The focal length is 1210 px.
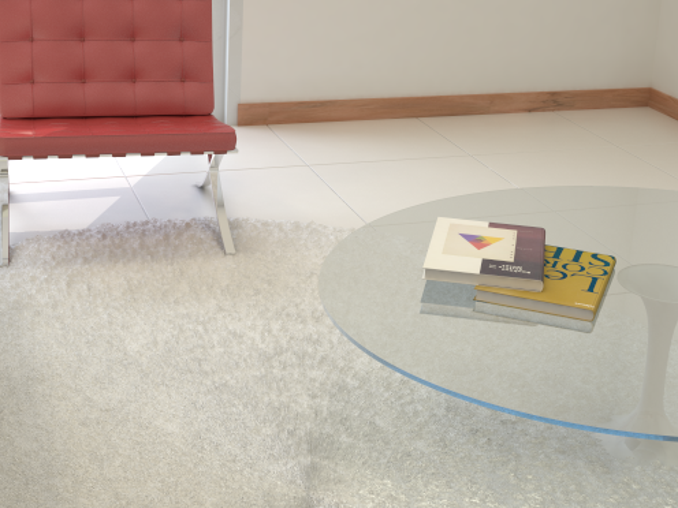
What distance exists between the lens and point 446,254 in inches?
104

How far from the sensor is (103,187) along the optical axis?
14.2 ft

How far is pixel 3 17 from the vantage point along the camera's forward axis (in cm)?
389

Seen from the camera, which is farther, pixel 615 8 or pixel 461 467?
pixel 615 8

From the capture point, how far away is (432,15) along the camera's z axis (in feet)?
17.3

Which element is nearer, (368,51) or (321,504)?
(321,504)

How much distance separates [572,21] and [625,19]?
0.29m

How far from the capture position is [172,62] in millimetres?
4017

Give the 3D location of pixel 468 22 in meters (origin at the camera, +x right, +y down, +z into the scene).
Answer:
(0.58, -1.04, 5.33)

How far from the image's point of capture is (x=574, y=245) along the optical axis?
9.46 feet

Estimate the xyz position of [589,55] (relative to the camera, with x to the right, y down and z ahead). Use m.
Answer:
(1.18, -0.93, 5.61)

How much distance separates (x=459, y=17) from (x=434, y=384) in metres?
3.38

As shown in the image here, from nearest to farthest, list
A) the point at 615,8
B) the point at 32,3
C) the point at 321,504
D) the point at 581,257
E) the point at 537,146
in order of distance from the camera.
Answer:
1. the point at 321,504
2. the point at 581,257
3. the point at 32,3
4. the point at 537,146
5. the point at 615,8

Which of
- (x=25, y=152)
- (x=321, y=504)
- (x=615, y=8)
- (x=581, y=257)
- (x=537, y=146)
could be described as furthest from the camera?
(x=615, y=8)

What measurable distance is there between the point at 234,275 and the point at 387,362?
1428 mm

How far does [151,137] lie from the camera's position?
359cm

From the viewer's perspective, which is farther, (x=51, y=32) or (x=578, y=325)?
(x=51, y=32)

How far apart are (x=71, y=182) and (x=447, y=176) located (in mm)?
1396

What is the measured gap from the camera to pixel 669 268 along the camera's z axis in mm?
2773

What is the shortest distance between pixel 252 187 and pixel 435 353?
86.1 inches

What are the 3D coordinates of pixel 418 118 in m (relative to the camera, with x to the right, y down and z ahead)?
(0.36, -0.61, 5.41)

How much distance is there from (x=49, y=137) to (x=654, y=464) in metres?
1.90

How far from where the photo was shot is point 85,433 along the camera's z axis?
2778 millimetres
